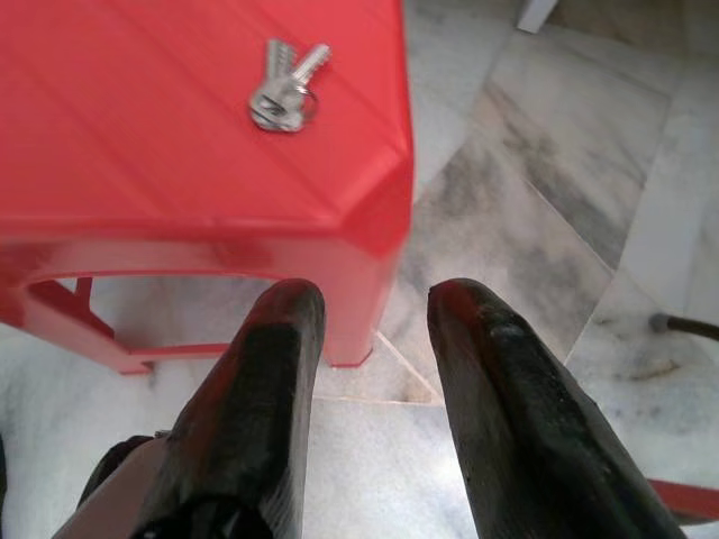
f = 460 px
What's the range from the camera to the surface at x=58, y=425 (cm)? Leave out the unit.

57.0

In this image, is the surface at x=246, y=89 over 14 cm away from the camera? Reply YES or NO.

YES

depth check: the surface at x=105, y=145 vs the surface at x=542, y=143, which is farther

surface at x=542, y=143

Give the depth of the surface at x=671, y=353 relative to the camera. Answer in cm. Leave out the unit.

69.4

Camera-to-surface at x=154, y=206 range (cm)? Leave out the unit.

19.3

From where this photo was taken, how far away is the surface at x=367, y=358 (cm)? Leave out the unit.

63.4

